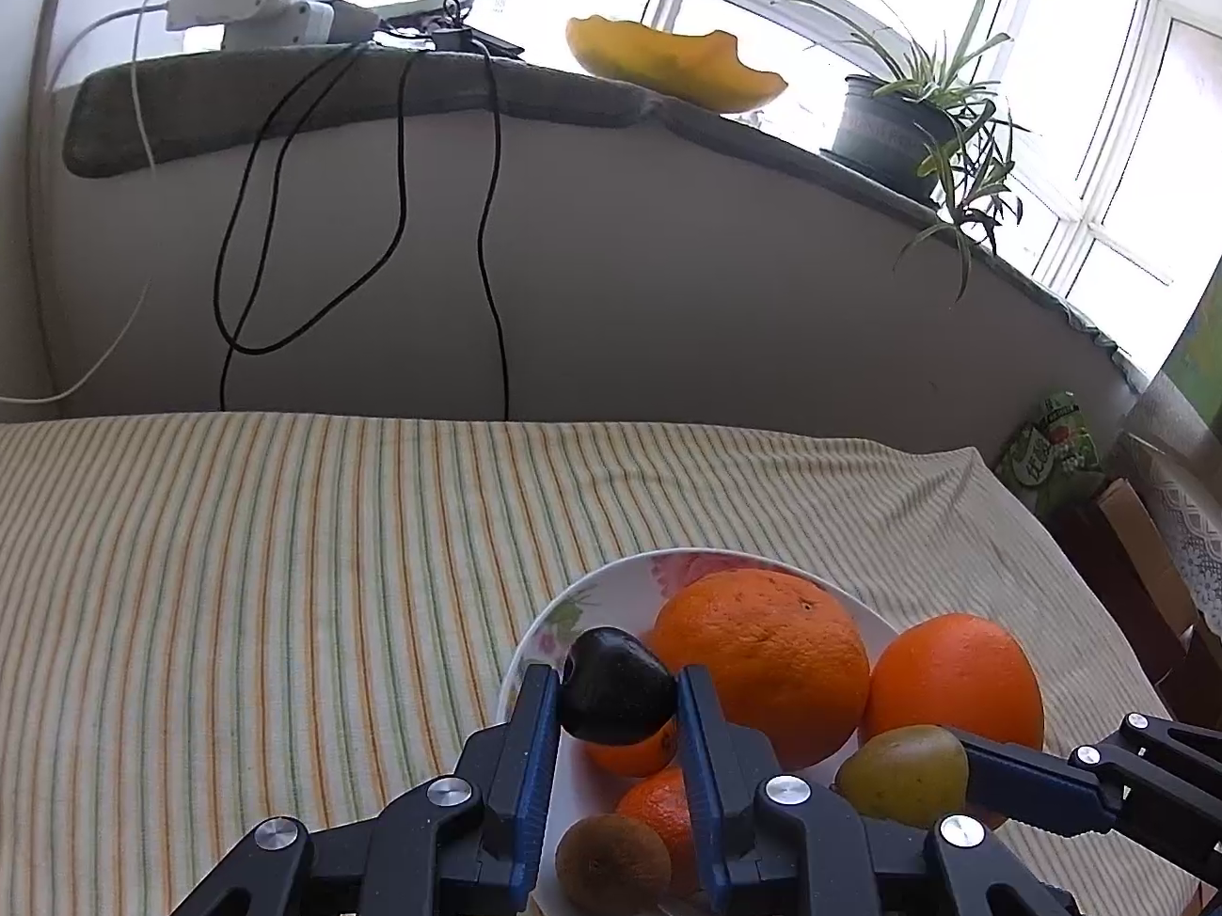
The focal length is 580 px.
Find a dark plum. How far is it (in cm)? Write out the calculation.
Pixel: (613, 687)
Opposite edges: (608, 745), (631, 634)
Size in pixels = sqrt((631 - 608)^2 + (745 - 634)^2) = 113 px
Actual size: about 2.3 cm
Depth = focal length * actual size / size in pixels = 580 * 2.3 / 113 = 11.8 cm
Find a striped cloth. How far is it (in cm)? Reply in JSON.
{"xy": [206, 605], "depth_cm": 17.4}
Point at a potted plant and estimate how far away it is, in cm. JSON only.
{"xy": [922, 134], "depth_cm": 37.3}
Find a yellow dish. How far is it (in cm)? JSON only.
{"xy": [677, 65], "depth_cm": 31.1}
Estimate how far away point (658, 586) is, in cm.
21.2
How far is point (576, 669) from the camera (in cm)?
11.5
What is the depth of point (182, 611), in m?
0.17
